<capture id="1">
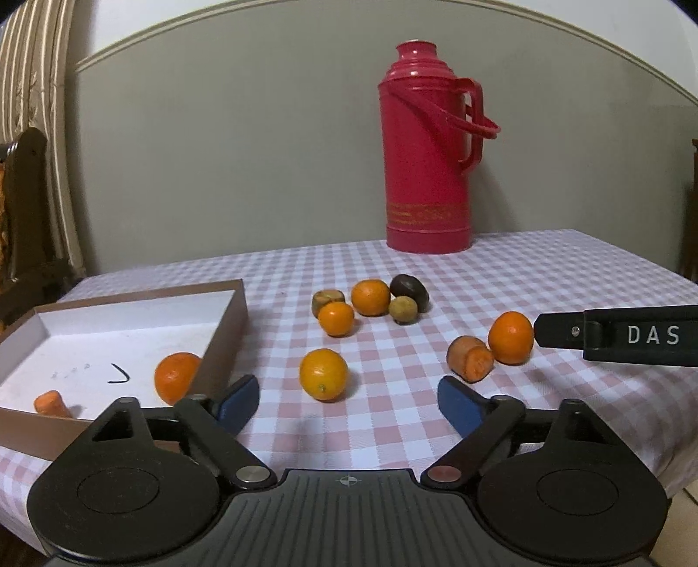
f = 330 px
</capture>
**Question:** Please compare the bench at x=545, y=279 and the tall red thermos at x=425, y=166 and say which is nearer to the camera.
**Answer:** bench

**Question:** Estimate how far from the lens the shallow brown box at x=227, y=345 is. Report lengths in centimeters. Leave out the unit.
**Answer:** 23.9

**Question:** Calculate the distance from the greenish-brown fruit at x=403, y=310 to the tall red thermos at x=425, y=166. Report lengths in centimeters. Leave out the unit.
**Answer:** 27.5

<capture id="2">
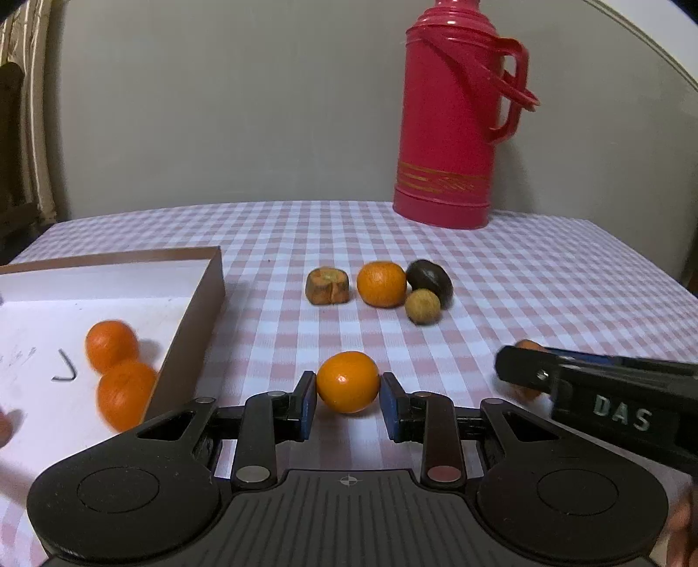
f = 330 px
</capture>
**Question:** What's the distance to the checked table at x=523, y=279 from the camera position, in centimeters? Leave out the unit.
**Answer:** 30.9

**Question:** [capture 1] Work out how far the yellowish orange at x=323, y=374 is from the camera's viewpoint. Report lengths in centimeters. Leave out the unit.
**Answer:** 19.8

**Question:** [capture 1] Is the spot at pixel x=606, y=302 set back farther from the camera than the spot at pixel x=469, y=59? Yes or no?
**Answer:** No.

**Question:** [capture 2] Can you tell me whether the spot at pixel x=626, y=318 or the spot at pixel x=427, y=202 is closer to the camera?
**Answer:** spot at pixel x=626, y=318

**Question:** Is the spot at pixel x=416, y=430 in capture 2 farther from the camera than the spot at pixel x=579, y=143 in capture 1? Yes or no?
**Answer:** No.

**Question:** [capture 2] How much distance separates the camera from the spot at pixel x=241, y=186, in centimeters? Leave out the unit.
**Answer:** 51.6

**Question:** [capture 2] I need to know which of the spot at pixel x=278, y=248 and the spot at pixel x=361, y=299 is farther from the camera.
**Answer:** spot at pixel x=278, y=248

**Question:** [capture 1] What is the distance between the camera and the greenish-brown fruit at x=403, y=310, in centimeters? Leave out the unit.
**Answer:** 28.7

